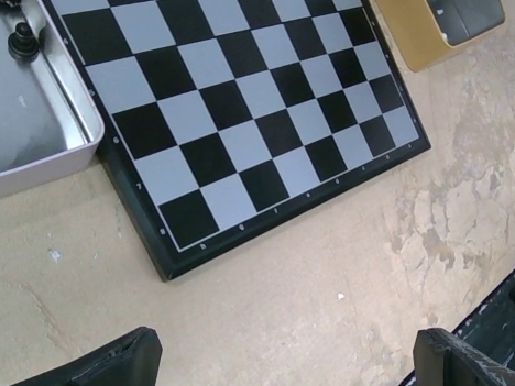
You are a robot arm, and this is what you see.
How far is the black-and-white checked board near (243, 78) laterally from where the fingertips are? Tell me briefly.
Roughly 4.6 cm left.

If the gripper moves 40 cm in the direction it points, is it still short of the black-and-white checked board near (243, 78), or not? Write 1 for yes and 0 for no.
0

